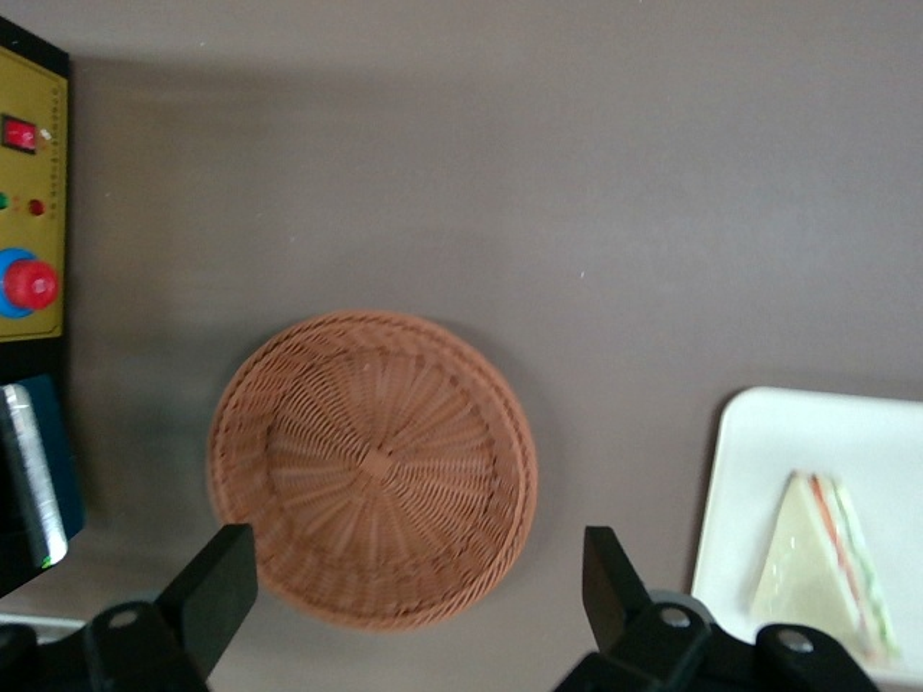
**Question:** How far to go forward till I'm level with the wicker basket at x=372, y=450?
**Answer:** about 34.8 cm

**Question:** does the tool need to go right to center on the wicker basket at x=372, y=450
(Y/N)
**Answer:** N

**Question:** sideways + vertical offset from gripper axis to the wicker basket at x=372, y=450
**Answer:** left: 7.2 cm and down: 9.7 cm

